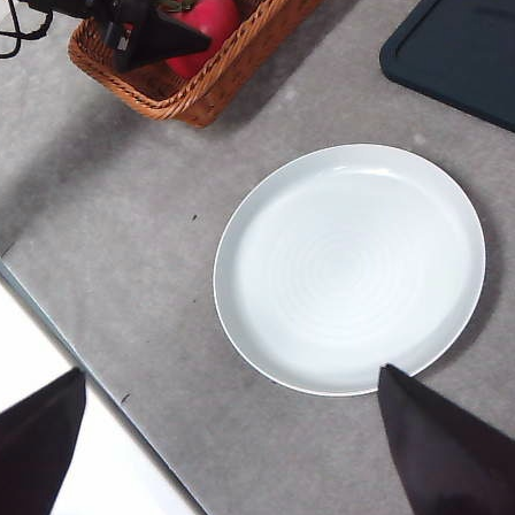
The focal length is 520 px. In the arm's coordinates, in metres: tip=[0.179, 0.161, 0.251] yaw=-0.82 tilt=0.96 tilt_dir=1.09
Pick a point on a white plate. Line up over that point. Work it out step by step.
White plate: pixel (350, 267)
Where the gripper would land: (398, 484)
Error right in the image ≈ -0.010 m
Error up in the image ≈ 0.140 m
Image right, in the arm's axes = (cos(yaw), sin(yaw)) = (cos(-0.82), sin(-0.82)) = (0.682, -0.731)
Image up, in the arm's axes = (-sin(yaw), cos(yaw)) = (0.731, 0.682)
Move = error right * image right + error up * image up = -0.010 * (0.682, -0.731) + 0.140 * (0.731, 0.682) = (0.096, 0.103) m
Goal = tip + move = (0.179, 0.161) + (0.096, 0.103) = (0.275, 0.264) m
Length of the move = sqrt(0.096^2 + 0.103^2) = 0.141 m
Lined up before the move (within 0.02 m)? 0.141 >= 0.02, so no
